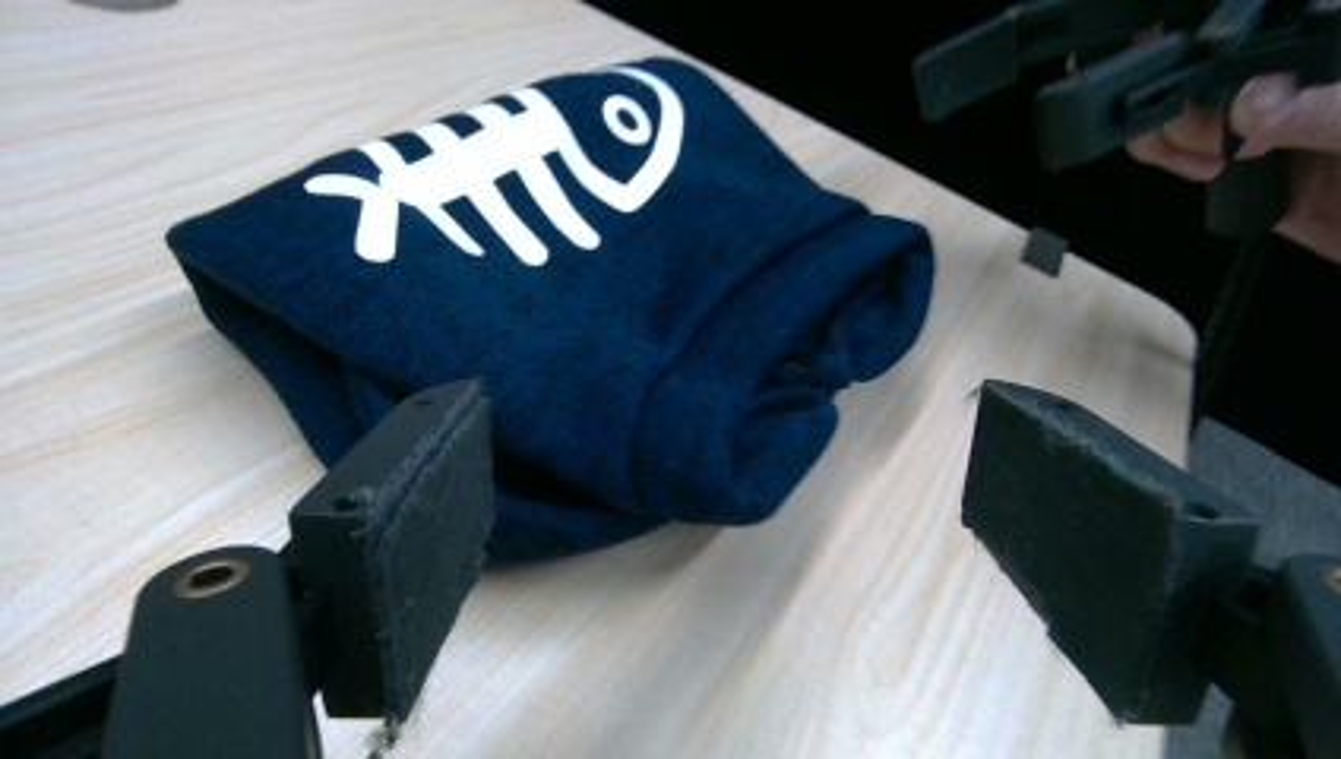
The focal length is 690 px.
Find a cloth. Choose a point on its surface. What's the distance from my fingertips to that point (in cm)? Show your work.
Where the fingertips would meet: pixel (729, 425), depth ≈ 11.4 cm
Cloth: pixel (574, 245), depth ≈ 21.9 cm
Ahead = object depth − fingertip depth = 21.9 − 11.4 = 10.5 cm
Right of the fingertips ≈ -4.0 cm
Down from the fingertips ≈ -5.0 cm
Straight-line distance = √(ahead² + right² + down²) = √(10.5² + (-4.0)² + (-5.0)²) = 12.3 cm
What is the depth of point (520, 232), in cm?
21.2
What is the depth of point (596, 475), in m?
0.155
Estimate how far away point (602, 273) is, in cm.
21.8
